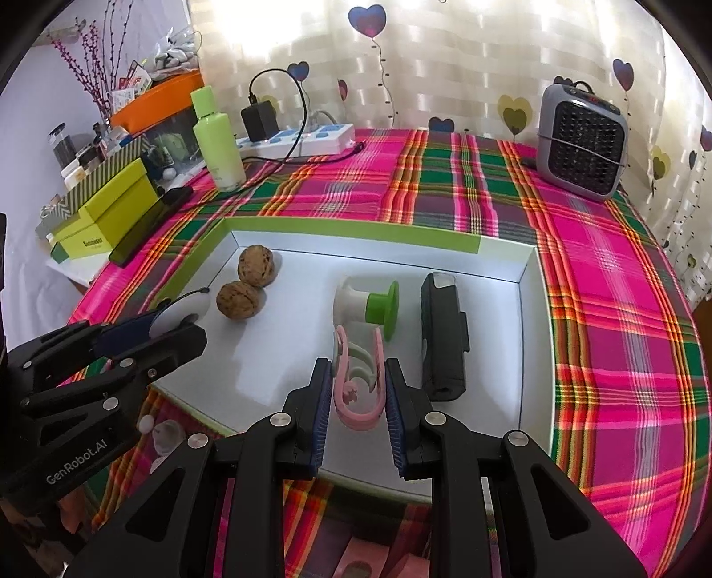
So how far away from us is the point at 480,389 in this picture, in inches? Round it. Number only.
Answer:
5
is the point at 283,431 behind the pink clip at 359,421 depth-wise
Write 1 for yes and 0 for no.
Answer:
0
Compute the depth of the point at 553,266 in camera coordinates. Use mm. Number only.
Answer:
171
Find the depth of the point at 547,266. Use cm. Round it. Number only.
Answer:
17
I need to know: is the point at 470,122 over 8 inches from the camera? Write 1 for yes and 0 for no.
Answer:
1
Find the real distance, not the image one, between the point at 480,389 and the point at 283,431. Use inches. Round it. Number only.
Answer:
4
